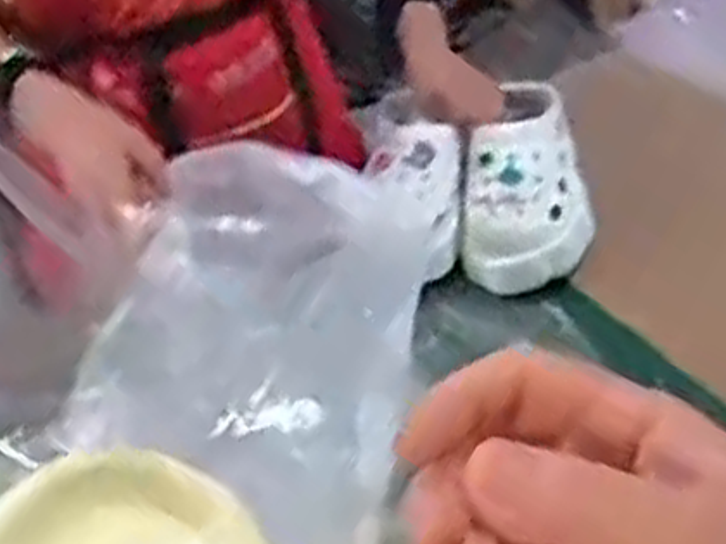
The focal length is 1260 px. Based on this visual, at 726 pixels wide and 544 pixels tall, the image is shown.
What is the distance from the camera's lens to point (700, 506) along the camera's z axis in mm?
292

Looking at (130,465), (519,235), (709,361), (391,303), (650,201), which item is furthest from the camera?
(709,361)

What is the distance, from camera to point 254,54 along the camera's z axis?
1215 millimetres

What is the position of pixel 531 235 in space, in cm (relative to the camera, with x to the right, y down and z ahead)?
(15.3, -3.3, 114.0)

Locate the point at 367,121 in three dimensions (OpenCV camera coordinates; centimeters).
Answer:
(0.5, -15.1, 128.9)

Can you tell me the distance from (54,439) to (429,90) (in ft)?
1.677

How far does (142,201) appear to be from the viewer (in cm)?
97.1

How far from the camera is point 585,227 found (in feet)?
3.775

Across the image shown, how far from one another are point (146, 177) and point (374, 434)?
10.42 inches

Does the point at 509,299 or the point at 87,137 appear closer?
the point at 87,137

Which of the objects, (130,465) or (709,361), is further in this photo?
(709,361)

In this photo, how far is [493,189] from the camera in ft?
3.838

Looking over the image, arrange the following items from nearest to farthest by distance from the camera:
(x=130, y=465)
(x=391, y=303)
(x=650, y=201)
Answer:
1. (x=130, y=465)
2. (x=391, y=303)
3. (x=650, y=201)

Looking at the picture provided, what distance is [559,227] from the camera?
113.2 cm

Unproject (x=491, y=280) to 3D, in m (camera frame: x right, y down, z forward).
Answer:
(0.118, 0.008, 1.151)

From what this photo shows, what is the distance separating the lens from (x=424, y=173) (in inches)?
47.00

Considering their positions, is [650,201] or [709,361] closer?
[650,201]

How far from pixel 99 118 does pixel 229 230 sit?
163 mm

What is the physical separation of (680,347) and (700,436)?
1.417 metres

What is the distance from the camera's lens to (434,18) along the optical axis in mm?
1226

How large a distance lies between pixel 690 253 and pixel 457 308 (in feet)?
1.745

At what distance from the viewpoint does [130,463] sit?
348mm

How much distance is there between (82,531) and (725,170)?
1139mm
